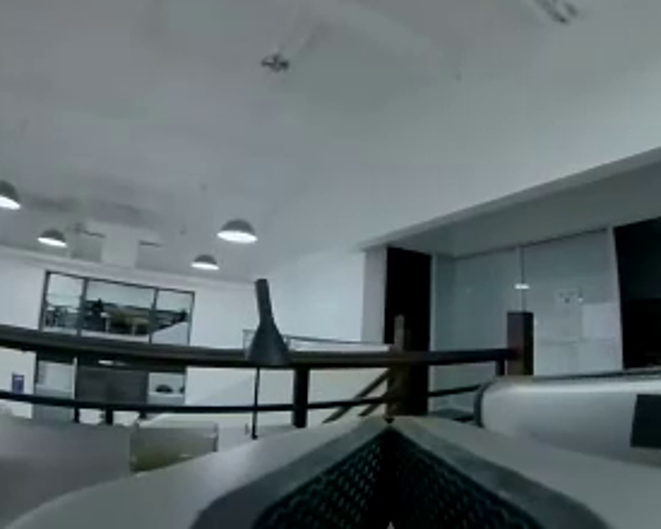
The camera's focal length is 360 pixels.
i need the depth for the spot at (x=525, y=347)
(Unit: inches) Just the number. 90.4
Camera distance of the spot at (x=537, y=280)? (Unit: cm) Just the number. 418.1
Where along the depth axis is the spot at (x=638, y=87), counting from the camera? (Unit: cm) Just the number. 162.7
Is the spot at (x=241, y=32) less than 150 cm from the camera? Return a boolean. false
